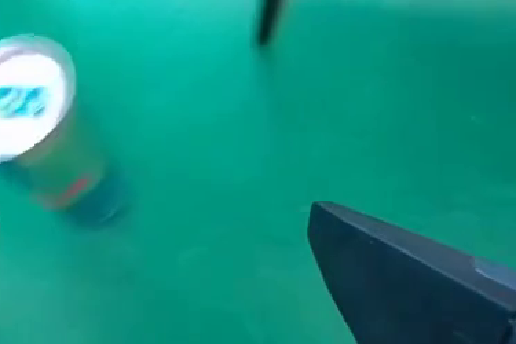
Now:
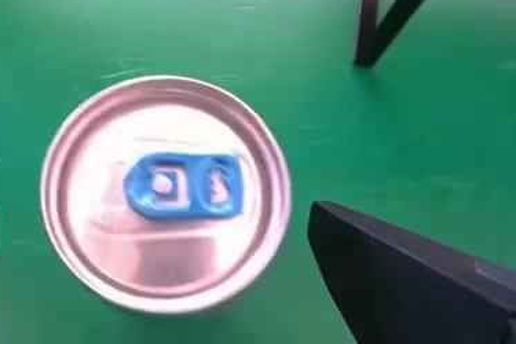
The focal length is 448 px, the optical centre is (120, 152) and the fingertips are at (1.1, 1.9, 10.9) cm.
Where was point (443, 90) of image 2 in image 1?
[323, 63]
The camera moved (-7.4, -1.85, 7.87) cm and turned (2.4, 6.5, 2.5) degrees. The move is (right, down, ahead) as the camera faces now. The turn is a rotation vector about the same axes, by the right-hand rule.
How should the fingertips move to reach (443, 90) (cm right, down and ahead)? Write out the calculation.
Match in image 1: (323, 63)
Lens distortion: small
Corrected for the turn = (323, 63) rotated by (-2.4, -6.5, -2.5) degrees = (260, 78)
Parallax in x = 260 - 443 = -183 px
Pixels from centre = 260 - 120 = 140 px
Depth = (focal length × move right - pixels from centre × move ahead) / parallax = (448 × (-7.4) - 140 × 7.87) / (-183) = (-3315.2 - 1101.8) / (-183) = -4417 / (-183) = 24.1 cm
Right of the camera ≈ 17.6 cm
Down from the camera ≈ -3.4 cm
From the fingertips = (right, down, depth) - fingertips = (17.6, -3.4, 24.1) - (1.1, 1.9, 10.9) = (16.5, -5.3, 13.2) cm
Would closing now pinch that exact spot? no
